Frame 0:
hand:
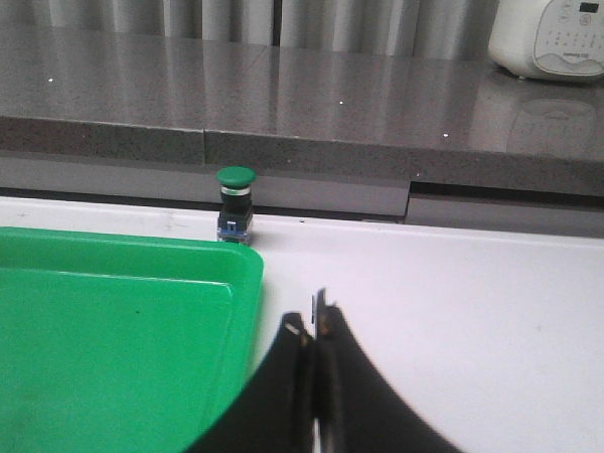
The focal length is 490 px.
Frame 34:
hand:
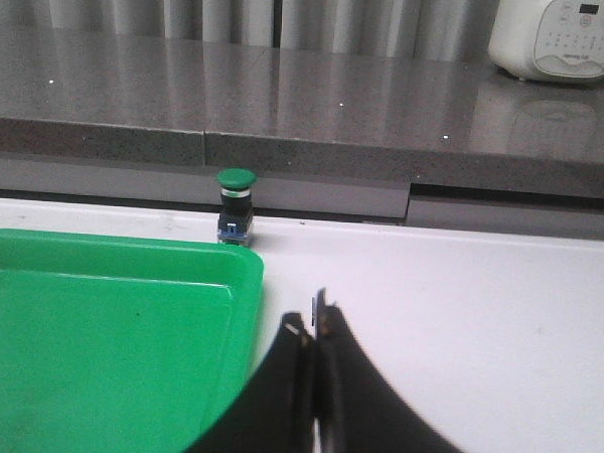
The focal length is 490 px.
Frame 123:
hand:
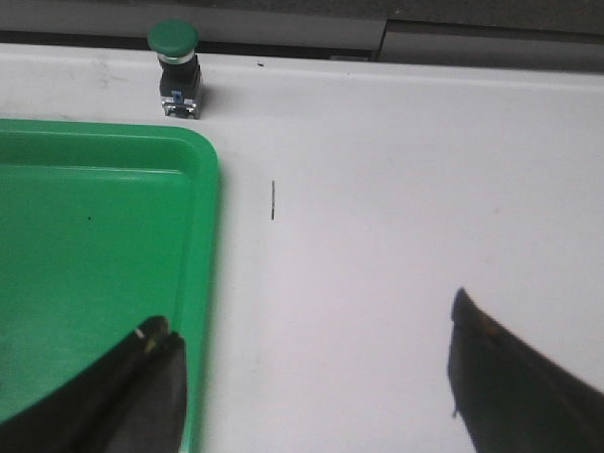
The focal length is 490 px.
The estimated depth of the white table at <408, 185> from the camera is 0.419 m.
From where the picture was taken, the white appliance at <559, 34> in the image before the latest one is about 0.823 m away.
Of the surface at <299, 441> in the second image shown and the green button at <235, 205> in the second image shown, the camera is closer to the surface at <299, 441> in the second image shown.
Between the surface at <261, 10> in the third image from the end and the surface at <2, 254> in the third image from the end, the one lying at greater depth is the surface at <261, 10> in the third image from the end.
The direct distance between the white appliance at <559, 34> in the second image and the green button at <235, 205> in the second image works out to 0.677 m.
